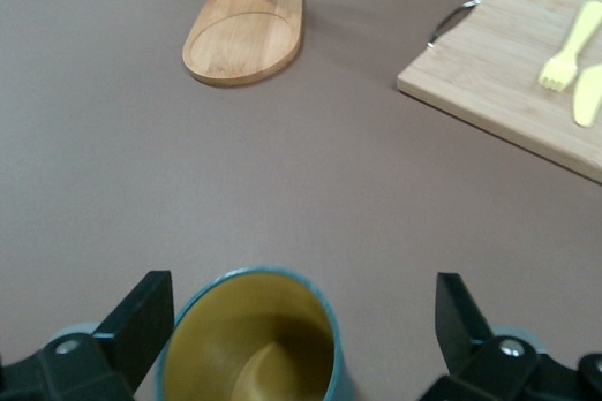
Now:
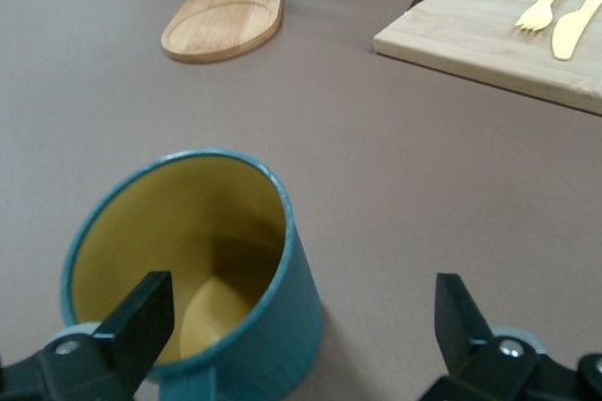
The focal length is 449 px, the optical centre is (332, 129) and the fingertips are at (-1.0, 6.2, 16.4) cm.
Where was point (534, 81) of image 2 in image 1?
[553, 149]
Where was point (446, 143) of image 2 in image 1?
[465, 209]
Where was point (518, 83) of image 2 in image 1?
[537, 147]
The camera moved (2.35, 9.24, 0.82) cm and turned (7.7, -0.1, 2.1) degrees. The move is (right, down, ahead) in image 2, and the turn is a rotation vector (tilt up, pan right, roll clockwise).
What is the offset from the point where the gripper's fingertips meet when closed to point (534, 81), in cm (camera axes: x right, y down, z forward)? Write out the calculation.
In image 1: (553, 149)
Lens distortion: small
Corrected for the turn = (553, 149) rotated by (-7.7, 0.1, -2.1) degrees = (559, 202)
Parallax in y = 202 - 81 = 121 px
Pixels from centre = 202 - 129 = 73 px
Depth = (focal length × move down - pixels from centre × move ahead) / parallax = (449 × 9.24 - 73 × 0.82) / 121 = (4148.76 - 59.86) / 121 = 4088.9 / 121 = 33.8 cm
Right of the camera = (x - centre x) × depth / focal length = (534 - 332) × 33.8 / 449 = 15.2 cm
Down from the camera = (y - centre y) × depth / focal length = (81 - 129) × 33.8 / 449 = -3.6 cm
From the fingertips = (right, down, depth) - fingertips = (15.2, -3.6, 33.8) - (-1.0, 6.2, 16.4) = (16.2, -9.8, 17.4) cm
Would closing now pinch that exact spot? no
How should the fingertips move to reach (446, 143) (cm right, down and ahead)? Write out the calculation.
In image 1: (465, 209)
Lens distortion: small
Corrected for the turn = (465, 209) rotated by (-7.7, 0.1, -2.1) degrees = (474, 268)
Parallax in y = 268 - 143 = 125 px
Pixels from centre = 268 - 129 = 139 px
Depth = (focal length × move down - pixels from centre × move ahead) / parallax = (449 × 9.24 - 139 × 0.82) / 125 = (4148.76 - 113.98) / 125 = 4034.78 / 125 = 32.3 cm
Right of the camera = (x - centre x) × depth / focal length = (446 - 332) × 32.3 / 449 = 8.2 cm
Down from the camera = (y - centre y) × depth / focal length = (143 - 129) × 32.3 / 449 = 1.0 cm
From the fingertips = (right, down, depth) - fingertips = (8.2, 1.0, 32.3) - (-1.0, 6.2, 16.4) = (9.2, -5.2, 15.9) cm
Would closing now pinch that exact spot? no
